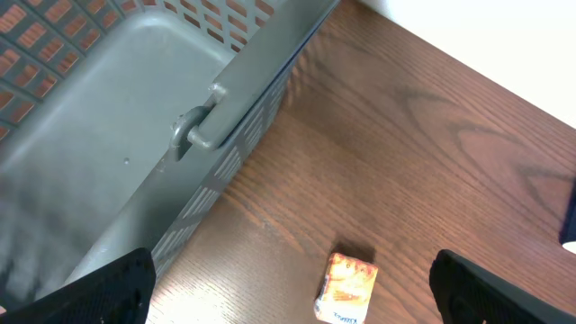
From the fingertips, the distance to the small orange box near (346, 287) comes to 260mm.
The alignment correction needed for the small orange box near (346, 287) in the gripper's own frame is 63mm right and 196mm down.
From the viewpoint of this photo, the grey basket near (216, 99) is 168mm away.
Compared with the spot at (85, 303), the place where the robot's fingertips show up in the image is higher.
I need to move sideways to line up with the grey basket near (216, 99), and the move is 42mm left.
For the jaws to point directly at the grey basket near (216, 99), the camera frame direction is up.
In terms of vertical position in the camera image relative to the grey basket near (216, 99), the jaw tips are further down.
